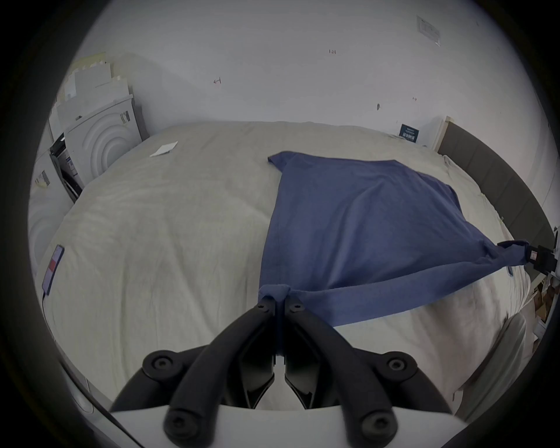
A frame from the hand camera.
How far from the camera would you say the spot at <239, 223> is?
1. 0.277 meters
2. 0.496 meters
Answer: 1. 0.277 meters
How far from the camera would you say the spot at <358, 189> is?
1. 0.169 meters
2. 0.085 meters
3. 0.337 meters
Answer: 3. 0.337 meters
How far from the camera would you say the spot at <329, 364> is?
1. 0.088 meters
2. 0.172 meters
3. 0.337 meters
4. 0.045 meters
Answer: 4. 0.045 meters
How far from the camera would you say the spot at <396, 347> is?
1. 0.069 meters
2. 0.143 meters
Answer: 2. 0.143 meters
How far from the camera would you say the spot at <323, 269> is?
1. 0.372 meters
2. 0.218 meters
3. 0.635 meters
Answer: 2. 0.218 meters
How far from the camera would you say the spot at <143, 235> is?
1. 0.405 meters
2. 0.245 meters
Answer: 2. 0.245 meters
